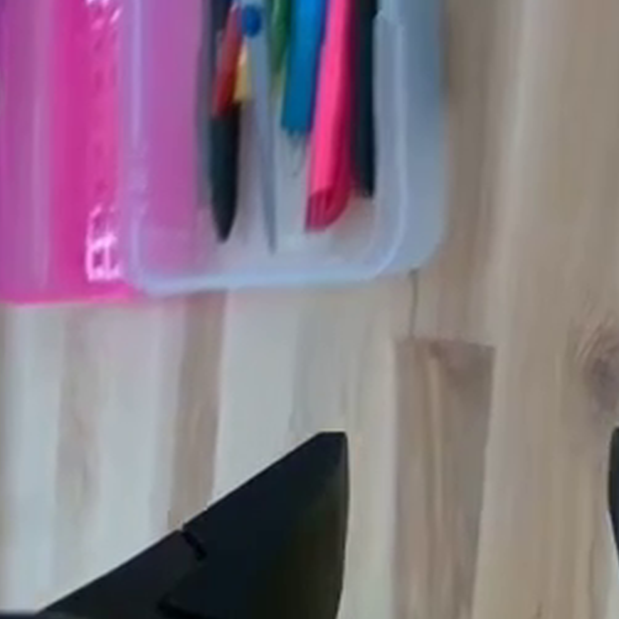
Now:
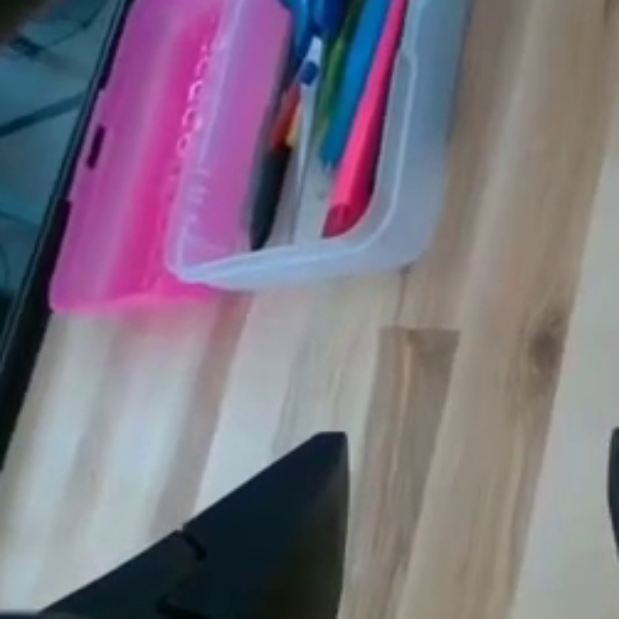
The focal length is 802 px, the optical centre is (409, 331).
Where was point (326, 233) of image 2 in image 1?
[310, 224]
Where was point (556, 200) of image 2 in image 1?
[595, 193]
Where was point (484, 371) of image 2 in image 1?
[531, 397]
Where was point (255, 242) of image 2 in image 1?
[221, 225]
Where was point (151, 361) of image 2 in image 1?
[121, 349]
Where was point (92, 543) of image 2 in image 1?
[104, 547]
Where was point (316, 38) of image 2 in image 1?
out of view
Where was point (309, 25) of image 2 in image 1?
out of view
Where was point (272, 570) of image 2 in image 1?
on the gripper
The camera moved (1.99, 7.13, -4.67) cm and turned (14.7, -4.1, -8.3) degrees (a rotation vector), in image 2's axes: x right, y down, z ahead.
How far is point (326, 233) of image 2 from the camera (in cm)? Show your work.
Same point in image 1: (310, 224)
Lens distortion: small
Corrected for the turn = (310, 224) rotated by (-14.7, 4.1, 8.3) degrees = (370, 421)
Disparity in y = 421 - 233 = 188 px
Pixels from centre = 421 - 331 = 90 px
Depth = (focal length * move down - pixels from centre * move ahead) / disparity = (802 * 7.13 - 90 * (-4.67)) / 188 = (5718.26 - (-420.3)) / 188 = 6138.56 / 188 = 32.7 cm
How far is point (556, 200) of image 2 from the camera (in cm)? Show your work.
Same point in image 1: (595, 193)
Lens distortion: small
Corrected for the turn = (595, 193) rotated by (-14.7, 4.1, 8.3) degrees = (659, 432)
Disparity in y = 432 - 200 = 232 px
Pixels from centre = 432 - 331 = 101 px
Depth = (focal length * move down - pixels from centre * move ahead) / disparity = (802 * 7.13 - 101 * (-4.67)) / 232 = (5718.26 - (-471.67)) / 232 = 6189.93 / 232 = 26.7 cm
